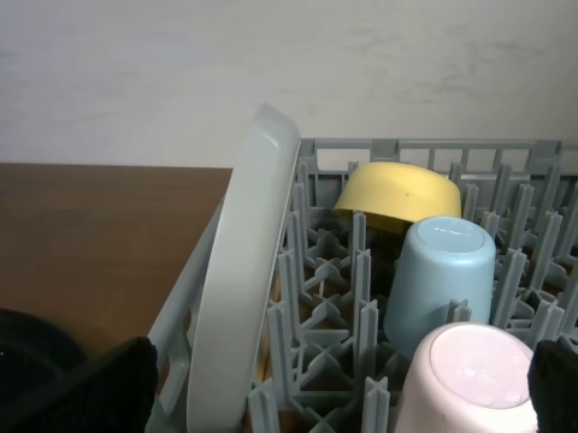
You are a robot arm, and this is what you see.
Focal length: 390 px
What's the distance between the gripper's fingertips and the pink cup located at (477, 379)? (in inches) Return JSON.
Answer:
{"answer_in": 3.7}
